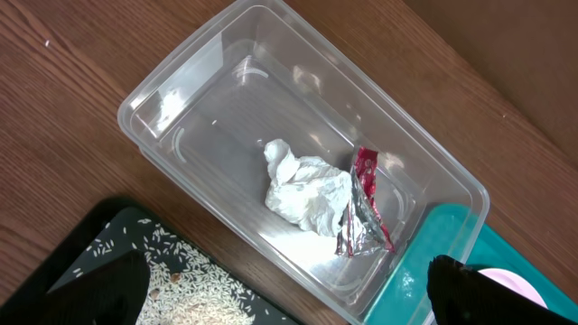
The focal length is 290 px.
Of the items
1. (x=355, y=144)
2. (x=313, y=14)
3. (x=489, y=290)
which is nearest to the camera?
(x=489, y=290)

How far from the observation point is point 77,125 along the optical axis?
1.014 ft

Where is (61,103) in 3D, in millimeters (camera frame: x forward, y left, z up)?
(309, 243, 64)

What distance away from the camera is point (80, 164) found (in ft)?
0.997

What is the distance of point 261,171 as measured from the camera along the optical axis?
1.134ft

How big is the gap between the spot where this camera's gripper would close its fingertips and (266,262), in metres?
0.250

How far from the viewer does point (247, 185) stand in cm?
33.9

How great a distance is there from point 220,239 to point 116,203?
0.373 ft

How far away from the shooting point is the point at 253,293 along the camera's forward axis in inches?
12.56

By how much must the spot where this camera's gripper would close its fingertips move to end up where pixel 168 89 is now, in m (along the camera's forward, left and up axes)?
(0.164, 0.107, 0.099)

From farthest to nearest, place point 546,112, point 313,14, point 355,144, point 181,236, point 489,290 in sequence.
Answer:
point 546,112
point 313,14
point 355,144
point 181,236
point 489,290

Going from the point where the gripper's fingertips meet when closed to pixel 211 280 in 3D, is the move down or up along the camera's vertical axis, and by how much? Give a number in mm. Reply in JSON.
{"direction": "down", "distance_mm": 91}

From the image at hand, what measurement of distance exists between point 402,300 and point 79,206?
38.1cm

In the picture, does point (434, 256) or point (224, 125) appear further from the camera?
point (434, 256)

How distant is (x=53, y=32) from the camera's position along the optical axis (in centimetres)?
31.9

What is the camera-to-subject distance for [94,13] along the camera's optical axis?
33.2cm

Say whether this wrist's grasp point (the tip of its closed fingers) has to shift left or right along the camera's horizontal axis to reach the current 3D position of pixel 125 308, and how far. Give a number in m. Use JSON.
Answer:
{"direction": "left", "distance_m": 0.046}

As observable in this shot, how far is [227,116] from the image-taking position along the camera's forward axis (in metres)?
0.345

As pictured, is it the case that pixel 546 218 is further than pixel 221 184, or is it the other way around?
pixel 546 218

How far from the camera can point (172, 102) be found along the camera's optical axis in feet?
0.938

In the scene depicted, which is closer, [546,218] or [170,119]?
[170,119]

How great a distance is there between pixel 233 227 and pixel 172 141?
11.6 cm

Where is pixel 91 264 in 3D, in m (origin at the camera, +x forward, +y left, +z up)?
(0.288, 0.196, -0.101)

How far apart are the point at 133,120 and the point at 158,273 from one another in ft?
0.540

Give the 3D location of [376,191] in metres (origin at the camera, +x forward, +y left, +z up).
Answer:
(0.373, -0.110, -0.036)

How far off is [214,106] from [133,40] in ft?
0.396

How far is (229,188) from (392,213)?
206mm
